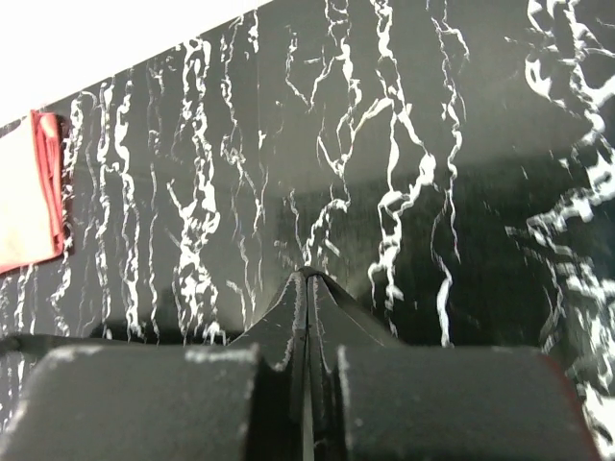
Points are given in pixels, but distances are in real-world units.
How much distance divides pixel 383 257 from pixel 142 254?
293 millimetres

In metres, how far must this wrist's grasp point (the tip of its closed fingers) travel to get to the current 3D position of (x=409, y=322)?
0.158

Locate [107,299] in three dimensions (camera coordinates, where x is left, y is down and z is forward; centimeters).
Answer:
(25.8, 8.2, 47.2)

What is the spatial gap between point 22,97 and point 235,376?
0.676 metres

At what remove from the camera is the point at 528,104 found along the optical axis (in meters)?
0.246

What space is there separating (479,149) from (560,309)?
0.382 ft

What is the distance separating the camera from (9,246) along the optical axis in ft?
1.879

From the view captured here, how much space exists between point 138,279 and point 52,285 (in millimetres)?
201

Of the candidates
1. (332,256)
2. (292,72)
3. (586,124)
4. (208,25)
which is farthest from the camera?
(208,25)

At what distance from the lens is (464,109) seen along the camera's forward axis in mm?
265

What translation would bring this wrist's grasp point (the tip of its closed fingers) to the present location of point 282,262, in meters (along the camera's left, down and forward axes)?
(0.024, 0.006, 0.190)

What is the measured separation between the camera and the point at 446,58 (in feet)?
0.895

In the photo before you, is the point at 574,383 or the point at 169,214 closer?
the point at 574,383

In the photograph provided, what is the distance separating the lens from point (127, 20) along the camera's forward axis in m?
0.379

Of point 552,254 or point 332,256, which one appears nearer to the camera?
point 552,254

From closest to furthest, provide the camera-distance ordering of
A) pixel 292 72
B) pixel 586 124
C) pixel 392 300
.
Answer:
1. pixel 586 124
2. pixel 392 300
3. pixel 292 72

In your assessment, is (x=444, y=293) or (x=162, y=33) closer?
(x=444, y=293)

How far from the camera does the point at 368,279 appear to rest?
298 mm

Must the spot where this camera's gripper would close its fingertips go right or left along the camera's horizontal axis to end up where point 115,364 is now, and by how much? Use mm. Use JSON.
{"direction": "left", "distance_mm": 16}

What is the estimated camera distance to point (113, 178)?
0.474 metres

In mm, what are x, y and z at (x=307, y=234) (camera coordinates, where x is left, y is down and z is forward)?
(4, 0, 327)

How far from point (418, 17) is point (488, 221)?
164 mm

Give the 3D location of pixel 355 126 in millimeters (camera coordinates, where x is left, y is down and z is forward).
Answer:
(-36, -89, 308)

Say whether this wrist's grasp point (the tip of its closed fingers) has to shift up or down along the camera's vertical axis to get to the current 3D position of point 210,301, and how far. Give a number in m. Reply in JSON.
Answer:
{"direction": "down", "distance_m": 0.048}

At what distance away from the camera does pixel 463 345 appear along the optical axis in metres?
0.261

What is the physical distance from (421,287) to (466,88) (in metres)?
0.146

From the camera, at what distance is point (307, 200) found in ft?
1.078
